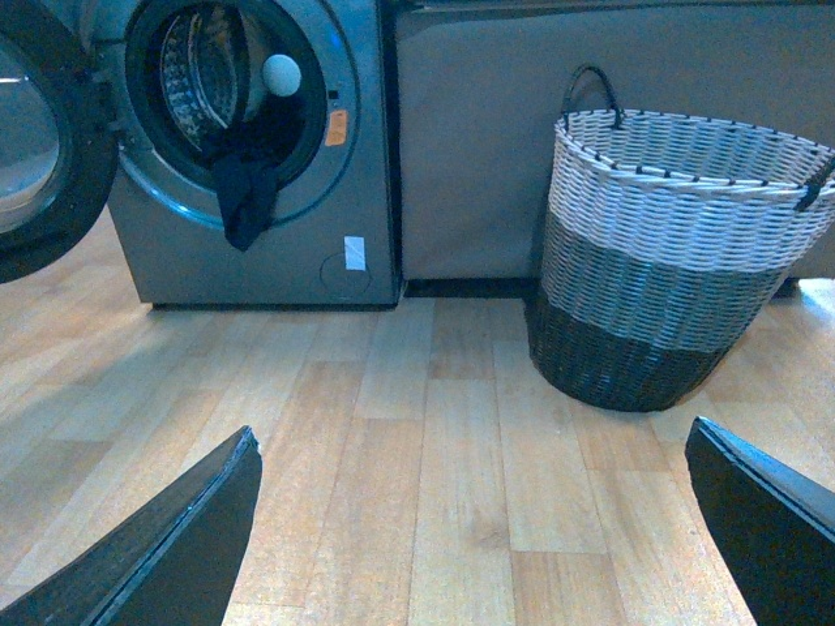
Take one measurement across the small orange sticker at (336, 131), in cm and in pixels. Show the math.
Actual size ~ 6.4 cm
Edges: (335, 144), (338, 109)
Apparent size = sqrt((338 - 335)**2 + (144 - 109)**2) = 35 px
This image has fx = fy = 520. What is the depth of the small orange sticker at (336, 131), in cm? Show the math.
Depth = focal length * actual size / apparent size = 520 * 6.4 / 35 = 95.1 cm
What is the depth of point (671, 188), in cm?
72.5
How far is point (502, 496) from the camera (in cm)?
76.7
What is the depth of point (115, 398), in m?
0.97
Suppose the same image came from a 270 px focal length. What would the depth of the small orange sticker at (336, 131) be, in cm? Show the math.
Depth = focal length * actual size / apparent size = 270 * 6.4 / 35 = 49.4 cm
